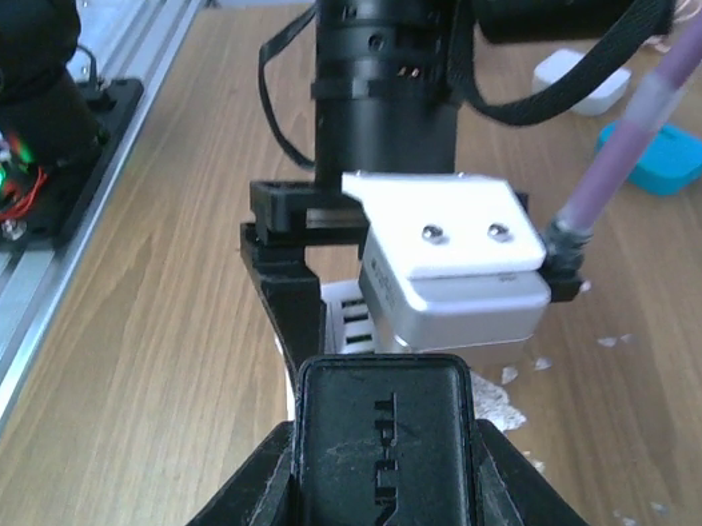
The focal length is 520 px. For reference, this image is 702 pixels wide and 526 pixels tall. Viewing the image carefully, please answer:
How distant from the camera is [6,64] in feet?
1.055

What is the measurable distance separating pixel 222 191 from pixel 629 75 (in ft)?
1.066

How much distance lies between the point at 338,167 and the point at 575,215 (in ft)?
0.281

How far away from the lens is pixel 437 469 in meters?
0.074

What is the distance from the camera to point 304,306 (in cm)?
18.4

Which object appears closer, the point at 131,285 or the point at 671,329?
the point at 671,329

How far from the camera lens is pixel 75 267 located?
0.349 meters

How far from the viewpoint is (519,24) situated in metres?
0.161

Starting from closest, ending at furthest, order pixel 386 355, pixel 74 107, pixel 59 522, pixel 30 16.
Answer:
pixel 386 355 < pixel 59 522 < pixel 30 16 < pixel 74 107

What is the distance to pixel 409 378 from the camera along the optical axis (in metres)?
0.077

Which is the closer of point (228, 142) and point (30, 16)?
point (30, 16)

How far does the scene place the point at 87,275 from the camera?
342 mm

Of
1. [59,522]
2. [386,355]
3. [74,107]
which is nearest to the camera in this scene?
[386,355]

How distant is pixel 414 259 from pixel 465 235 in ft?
0.058

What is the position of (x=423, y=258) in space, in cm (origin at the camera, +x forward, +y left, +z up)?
(13.1, -1.8, 0.1)

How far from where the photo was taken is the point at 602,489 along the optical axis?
8.81 inches

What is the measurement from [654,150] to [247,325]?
287 millimetres

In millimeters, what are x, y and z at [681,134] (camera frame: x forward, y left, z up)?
(344, -227, 89)

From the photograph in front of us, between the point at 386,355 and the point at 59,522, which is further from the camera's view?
the point at 59,522

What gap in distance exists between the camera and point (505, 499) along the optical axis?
0.210 ft

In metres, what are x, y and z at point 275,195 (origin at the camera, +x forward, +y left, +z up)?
(0.173, 0.024, 0.022)

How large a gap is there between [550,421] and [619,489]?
0.134ft
